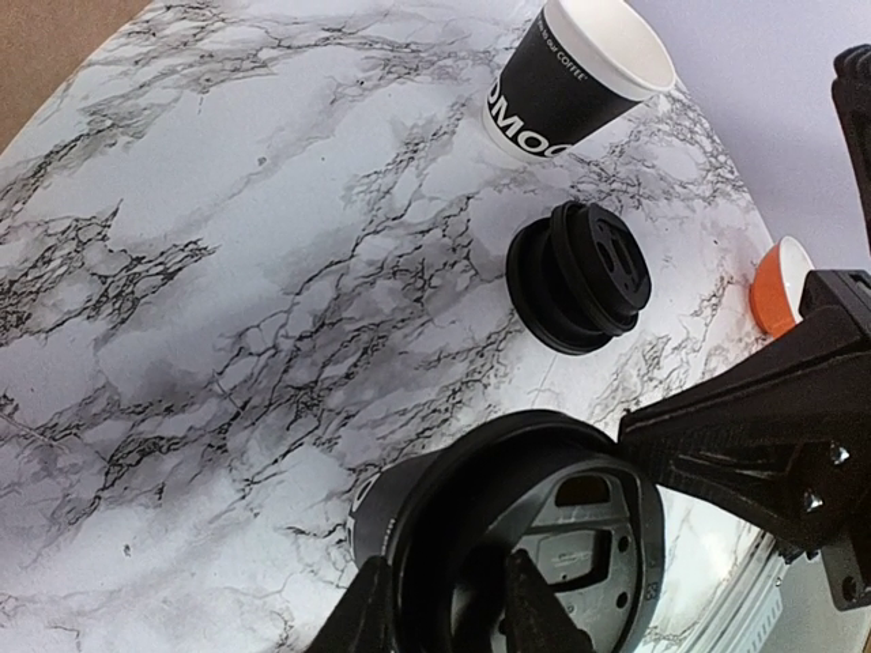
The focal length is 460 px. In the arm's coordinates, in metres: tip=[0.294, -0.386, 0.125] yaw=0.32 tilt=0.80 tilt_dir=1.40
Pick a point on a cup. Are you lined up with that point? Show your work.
Cup: at (588, 60)
Going straight down, the gripper lands at: (447, 574)
Error right in the image ≈ 0.090 m
Error up in the image ≈ 0.212 m
Image right, in the arm's axes = (cos(yaw), sin(yaw)) = (cos(0.32), sin(0.32)) = (0.949, 0.315)
Image up, in the arm's axes = (-sin(yaw), cos(yaw)) = (-0.315, 0.949)
Move = error right * image right + error up * image up = 0.090 * (0.949, 0.315) + 0.212 * (-0.315, 0.949) = (0.019, 0.230) m
Goal = tip + move = (0.294, -0.386) + (0.019, 0.230) = (0.313, -0.156) m
Length of the move = sqrt(0.019^2 + 0.230^2) = 0.231 m
Lined up (within 0.02 m)? 0.231 >= 0.02, so no
